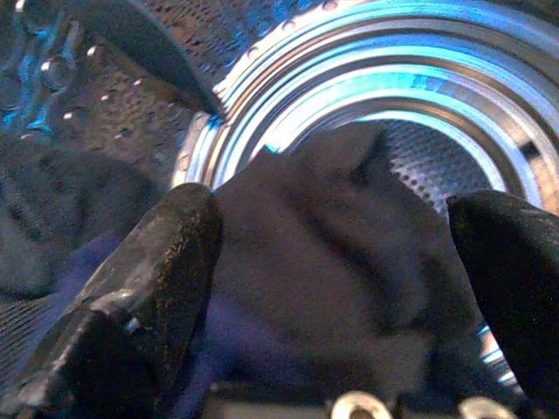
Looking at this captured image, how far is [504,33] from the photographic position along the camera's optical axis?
1.412 feet

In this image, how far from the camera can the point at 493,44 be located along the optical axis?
1.451 ft

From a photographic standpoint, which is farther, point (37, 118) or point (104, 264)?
point (37, 118)

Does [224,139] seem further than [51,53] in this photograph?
Yes

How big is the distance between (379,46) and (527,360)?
1.682ft

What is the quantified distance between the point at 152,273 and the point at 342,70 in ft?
1.683

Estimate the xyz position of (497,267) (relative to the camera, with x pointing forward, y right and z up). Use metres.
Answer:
(0.078, 0.048, -0.014)

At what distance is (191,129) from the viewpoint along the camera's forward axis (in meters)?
0.488

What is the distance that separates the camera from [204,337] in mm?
84

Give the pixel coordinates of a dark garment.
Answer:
(323, 253)

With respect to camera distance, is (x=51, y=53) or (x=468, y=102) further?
(x=468, y=102)

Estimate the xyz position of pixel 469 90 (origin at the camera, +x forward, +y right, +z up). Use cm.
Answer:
(47.7, 25.6, 15.5)

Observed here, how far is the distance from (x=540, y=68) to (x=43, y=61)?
1.746 ft

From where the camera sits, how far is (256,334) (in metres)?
0.085

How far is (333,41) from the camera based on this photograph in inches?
19.87

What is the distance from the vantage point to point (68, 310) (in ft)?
0.177

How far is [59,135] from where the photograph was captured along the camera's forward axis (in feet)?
1.123

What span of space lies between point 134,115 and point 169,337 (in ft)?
1.366
